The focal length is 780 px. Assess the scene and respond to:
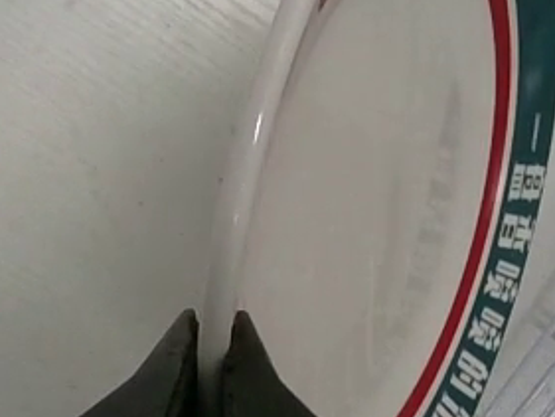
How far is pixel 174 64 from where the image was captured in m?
0.338

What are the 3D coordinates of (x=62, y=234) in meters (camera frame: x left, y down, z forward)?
(0.094, 0.011, 0.335)

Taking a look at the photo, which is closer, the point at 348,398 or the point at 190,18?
the point at 348,398

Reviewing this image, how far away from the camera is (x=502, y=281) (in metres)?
0.264

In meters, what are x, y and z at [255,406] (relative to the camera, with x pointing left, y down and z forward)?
(0.003, 0.025, 0.096)

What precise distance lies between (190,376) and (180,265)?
22.8 cm

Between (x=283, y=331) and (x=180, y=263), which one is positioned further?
(x=180, y=263)

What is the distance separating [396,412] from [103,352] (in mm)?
155

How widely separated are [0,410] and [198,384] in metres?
0.249

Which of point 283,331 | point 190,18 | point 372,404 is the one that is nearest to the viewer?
point 283,331

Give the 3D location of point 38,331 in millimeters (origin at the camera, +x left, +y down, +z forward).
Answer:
(106, 54, 336)

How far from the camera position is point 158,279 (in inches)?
13.55

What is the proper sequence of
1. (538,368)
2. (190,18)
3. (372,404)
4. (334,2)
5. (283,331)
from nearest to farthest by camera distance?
(334,2) < (283,331) < (372,404) < (190,18) < (538,368)

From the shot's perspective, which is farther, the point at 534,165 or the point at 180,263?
the point at 180,263

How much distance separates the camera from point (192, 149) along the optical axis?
0.342m

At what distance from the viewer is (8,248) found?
33.2cm

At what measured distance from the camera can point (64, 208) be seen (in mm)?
334

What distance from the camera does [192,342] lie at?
12.6 centimetres

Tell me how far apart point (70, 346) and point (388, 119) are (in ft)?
0.651

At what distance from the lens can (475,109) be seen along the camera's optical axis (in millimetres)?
230

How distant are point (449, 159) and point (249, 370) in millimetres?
134

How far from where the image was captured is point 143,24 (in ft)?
1.097

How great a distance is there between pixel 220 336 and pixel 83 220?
226 millimetres
